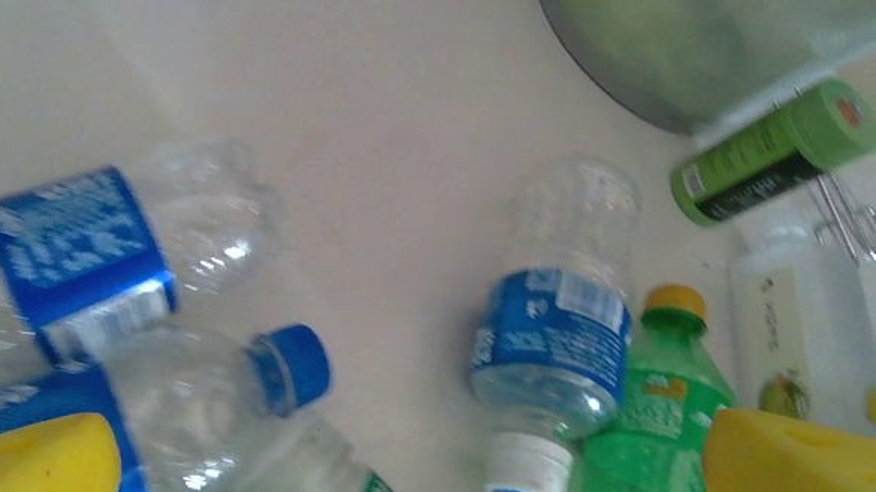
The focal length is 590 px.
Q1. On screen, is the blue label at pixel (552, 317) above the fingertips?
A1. Yes

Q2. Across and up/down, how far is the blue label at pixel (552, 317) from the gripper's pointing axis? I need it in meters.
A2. Right by 0.059 meters / down by 0.064 meters

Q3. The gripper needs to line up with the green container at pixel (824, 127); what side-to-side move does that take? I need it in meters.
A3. Right by 0.228 meters

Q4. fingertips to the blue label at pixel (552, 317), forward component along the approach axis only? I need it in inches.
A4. ~5.0 inches

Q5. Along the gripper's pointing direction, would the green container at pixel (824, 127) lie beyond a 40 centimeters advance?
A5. No

